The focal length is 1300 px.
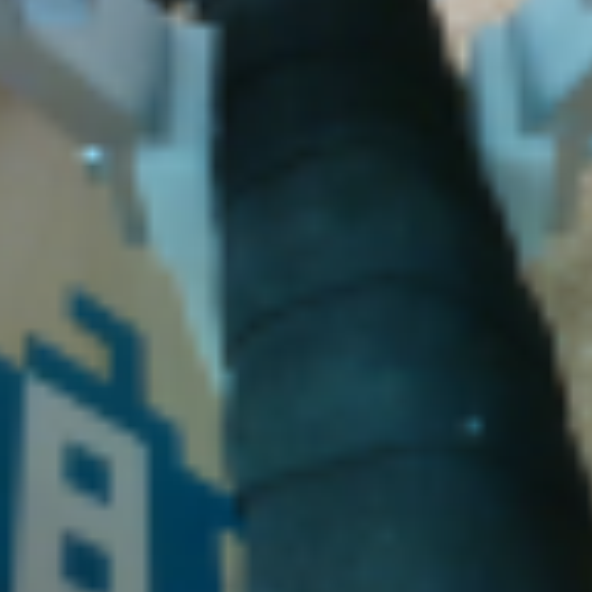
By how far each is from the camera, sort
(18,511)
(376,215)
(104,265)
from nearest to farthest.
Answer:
(376,215) → (18,511) → (104,265)

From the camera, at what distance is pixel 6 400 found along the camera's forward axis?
0.545 feet

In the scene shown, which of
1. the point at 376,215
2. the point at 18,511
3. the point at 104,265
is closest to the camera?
the point at 376,215

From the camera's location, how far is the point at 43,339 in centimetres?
17.8

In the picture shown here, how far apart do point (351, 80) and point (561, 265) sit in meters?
0.19

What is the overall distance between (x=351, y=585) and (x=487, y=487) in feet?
0.05

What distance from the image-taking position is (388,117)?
0.451 ft

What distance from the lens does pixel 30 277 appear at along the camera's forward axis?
0.18 metres

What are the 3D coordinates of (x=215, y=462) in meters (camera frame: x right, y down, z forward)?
(-0.012, 0.025, 0.198)

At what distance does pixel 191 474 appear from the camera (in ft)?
0.63

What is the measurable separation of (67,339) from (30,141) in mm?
34

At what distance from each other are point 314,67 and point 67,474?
0.206 ft

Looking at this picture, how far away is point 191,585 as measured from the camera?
7.00 inches

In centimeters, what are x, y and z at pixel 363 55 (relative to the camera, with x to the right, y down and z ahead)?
(0.7, -2.6, 14.3)

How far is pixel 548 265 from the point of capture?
1.058 ft

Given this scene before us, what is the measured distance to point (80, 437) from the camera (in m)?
0.17

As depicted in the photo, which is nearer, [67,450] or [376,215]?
[376,215]

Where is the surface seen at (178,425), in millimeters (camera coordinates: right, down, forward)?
(-17, 19, 194)

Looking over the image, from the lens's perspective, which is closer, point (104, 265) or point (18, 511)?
point (18, 511)

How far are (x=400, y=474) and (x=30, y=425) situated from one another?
7.0cm

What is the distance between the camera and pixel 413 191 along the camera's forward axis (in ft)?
0.43

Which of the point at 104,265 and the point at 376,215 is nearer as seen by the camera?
the point at 376,215
